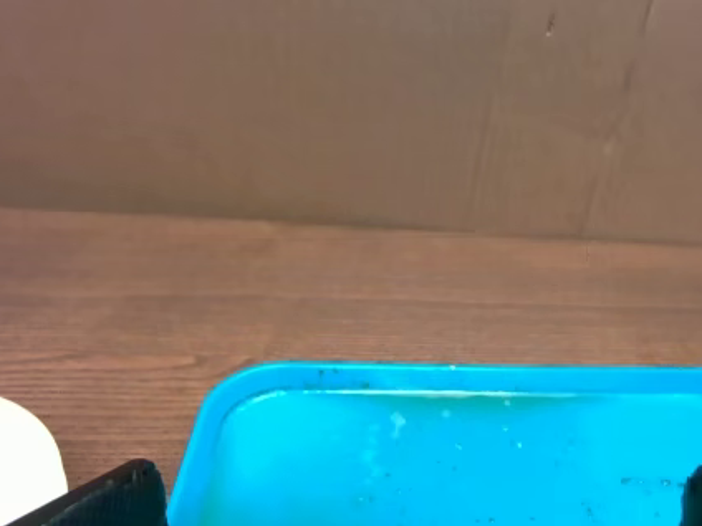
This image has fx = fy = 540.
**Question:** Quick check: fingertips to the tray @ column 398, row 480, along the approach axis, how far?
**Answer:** 157 mm

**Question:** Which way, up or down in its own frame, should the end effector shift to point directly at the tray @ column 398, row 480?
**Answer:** Down

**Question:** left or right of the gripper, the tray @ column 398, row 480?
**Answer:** Left

